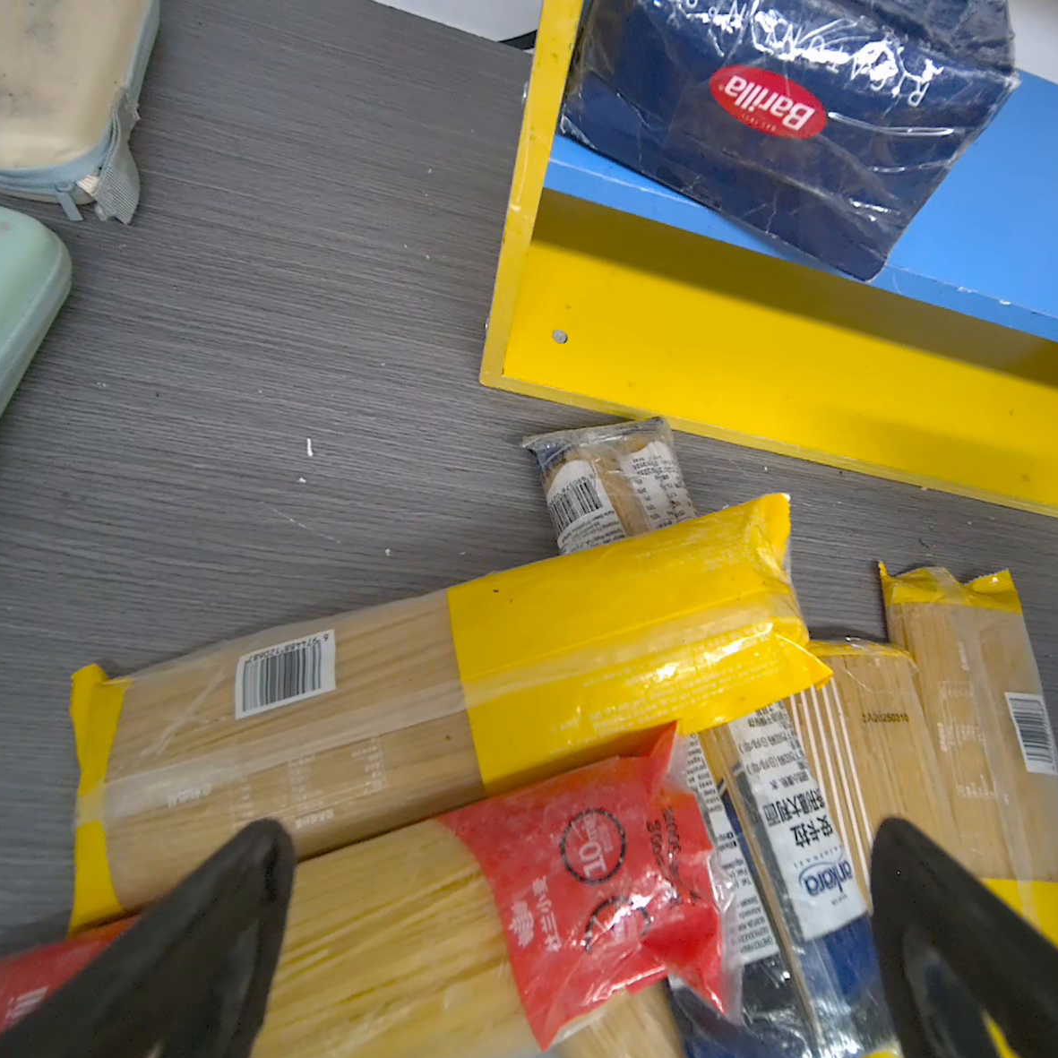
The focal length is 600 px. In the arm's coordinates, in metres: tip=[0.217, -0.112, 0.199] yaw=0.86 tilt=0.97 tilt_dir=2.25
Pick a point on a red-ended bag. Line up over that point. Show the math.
Red-ended bag: at (435, 929)
Spot straight below the gripper: (474, 854)
Error right in the image: about -0.010 m
Error up in the image: about -0.019 m
Image right, in the arm's axes = (cos(yaw), sin(yaw)) = (cos(0.86), sin(0.86)) = (0.652, 0.758)
Image up, in the arm's axes = (-sin(yaw), cos(yaw)) = (-0.758, 0.652)
Move = error right * image right + error up * image up = -0.010 * (0.652, 0.758) + (-0.019) * (-0.758, 0.652) = (0.008, -0.020) m
Target = tip + move = (0.217, -0.112) + (0.008, -0.020) = (0.225, -0.132) m
Length of the move = sqrt(0.008^2 + (-0.020)^2) = 0.022 m
Lined up already (within 0.02 m)? 0.022 >= 0.02, so no
